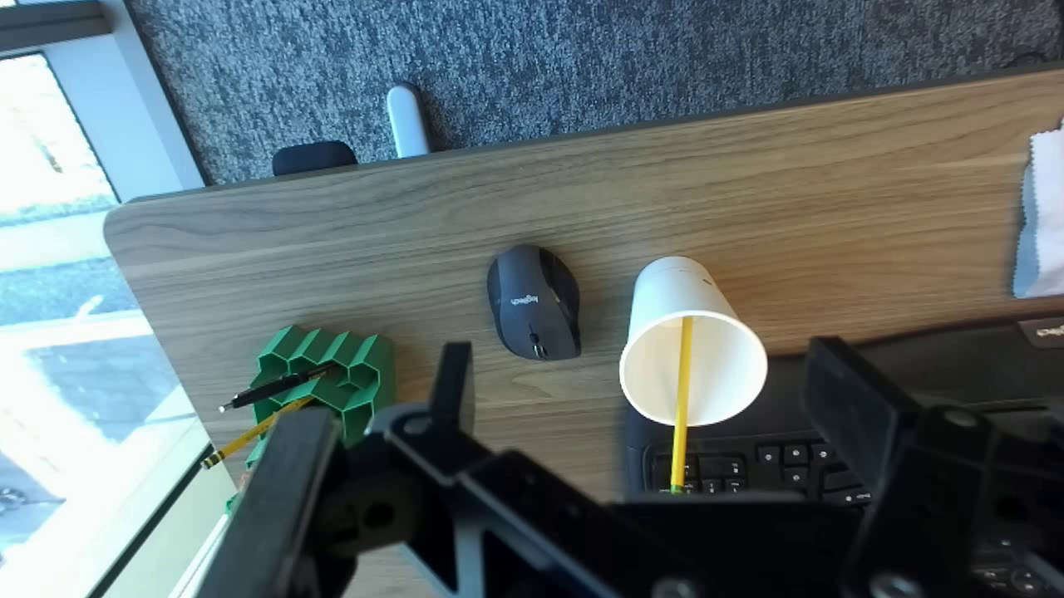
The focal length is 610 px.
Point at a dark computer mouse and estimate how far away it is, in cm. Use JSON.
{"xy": [534, 293], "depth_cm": 45.2}
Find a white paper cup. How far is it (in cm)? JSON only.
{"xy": [677, 291], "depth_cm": 40.5}
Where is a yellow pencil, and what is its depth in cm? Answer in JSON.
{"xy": [685, 335], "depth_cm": 43.1}
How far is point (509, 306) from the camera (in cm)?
46.0
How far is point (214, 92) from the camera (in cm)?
124.0
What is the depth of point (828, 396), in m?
0.150
